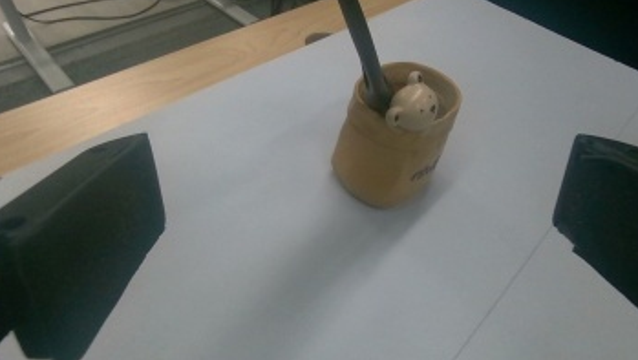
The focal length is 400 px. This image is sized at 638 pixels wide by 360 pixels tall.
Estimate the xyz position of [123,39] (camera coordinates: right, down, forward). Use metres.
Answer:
(-0.739, -0.534, 1.528)

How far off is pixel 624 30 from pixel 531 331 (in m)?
0.544

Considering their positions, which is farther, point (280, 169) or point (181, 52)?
point (181, 52)

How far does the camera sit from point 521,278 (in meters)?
0.268

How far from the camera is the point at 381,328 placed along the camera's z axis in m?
0.238

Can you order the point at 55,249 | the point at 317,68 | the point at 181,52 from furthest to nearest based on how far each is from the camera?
the point at 181,52 → the point at 317,68 → the point at 55,249

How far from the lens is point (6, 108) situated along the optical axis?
1.240 metres

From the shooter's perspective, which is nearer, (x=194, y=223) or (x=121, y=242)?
(x=121, y=242)

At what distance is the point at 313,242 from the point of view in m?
0.273

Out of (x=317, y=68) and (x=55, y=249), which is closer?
(x=55, y=249)

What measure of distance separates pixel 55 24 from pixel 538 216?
182.5cm

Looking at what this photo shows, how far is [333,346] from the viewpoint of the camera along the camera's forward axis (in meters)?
0.229

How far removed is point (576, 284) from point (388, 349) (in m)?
0.147

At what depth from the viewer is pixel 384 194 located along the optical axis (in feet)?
0.917

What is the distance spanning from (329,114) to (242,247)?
6.13 inches

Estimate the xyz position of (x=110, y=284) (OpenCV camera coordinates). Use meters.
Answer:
(-0.037, 0.019, 0.071)

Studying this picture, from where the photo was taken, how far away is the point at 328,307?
0.244 metres

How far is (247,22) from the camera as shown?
1623 millimetres

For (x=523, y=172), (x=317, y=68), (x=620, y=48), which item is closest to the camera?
(x=523, y=172)

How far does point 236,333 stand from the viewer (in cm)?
22.9

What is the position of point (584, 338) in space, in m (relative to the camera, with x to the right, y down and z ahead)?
(0.168, 0.101, 0.243)

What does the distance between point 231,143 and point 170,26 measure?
150.7 cm
